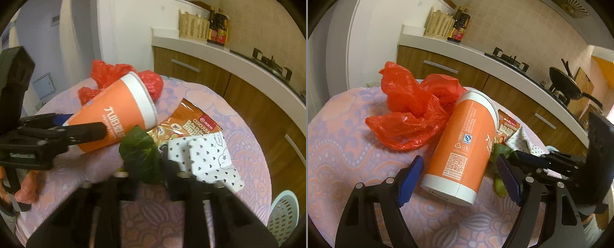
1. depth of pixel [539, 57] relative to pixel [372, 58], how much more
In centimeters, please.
40.0
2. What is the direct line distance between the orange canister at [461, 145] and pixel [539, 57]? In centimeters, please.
103.3
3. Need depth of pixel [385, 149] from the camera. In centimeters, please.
12.6
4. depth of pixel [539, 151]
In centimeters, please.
18.4
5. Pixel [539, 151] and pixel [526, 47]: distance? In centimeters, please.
90.4
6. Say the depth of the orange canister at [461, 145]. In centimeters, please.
9.9
